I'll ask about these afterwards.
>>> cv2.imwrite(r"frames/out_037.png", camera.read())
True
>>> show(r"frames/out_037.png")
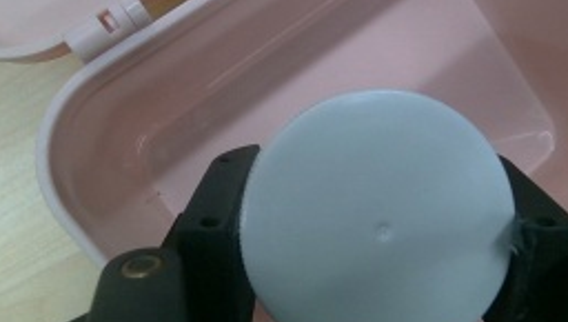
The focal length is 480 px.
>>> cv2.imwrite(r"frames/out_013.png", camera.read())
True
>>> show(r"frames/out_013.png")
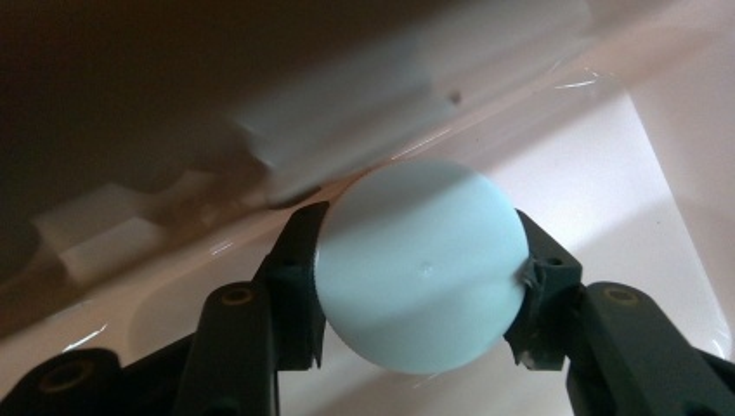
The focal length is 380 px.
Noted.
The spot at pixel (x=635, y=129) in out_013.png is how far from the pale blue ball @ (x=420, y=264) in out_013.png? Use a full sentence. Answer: Between the pale blue ball @ (x=420, y=264) in out_013.png and the spot at pixel (x=635, y=129) in out_013.png, the distance is 13 centimeters.
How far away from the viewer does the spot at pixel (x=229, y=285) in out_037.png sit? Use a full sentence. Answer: The spot at pixel (x=229, y=285) in out_037.png is at a depth of 8 centimeters.
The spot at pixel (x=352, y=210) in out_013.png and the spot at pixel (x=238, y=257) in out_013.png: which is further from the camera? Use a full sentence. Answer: Between the spot at pixel (x=352, y=210) in out_013.png and the spot at pixel (x=238, y=257) in out_013.png, the object deeper in the scene is the spot at pixel (x=238, y=257) in out_013.png.
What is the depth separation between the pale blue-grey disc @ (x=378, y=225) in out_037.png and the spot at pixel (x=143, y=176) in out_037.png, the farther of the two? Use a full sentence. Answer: The extra depth of the spot at pixel (x=143, y=176) in out_037.png over the pale blue-grey disc @ (x=378, y=225) in out_037.png is 16 centimeters.
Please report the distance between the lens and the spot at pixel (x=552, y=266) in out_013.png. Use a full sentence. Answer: The z-distance from the camera to the spot at pixel (x=552, y=266) in out_013.png is 7 centimeters.
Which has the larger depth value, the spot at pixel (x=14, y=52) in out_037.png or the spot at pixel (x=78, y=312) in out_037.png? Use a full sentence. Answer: Of the spot at pixel (x=14, y=52) in out_037.png and the spot at pixel (x=78, y=312) in out_037.png, the one sitting further away is the spot at pixel (x=78, y=312) in out_037.png.
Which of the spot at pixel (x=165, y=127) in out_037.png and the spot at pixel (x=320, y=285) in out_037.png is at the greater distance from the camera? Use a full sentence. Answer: Checking the spot at pixel (x=165, y=127) in out_037.png against the spot at pixel (x=320, y=285) in out_037.png, the farther from the camera turns out to be the spot at pixel (x=165, y=127) in out_037.png.
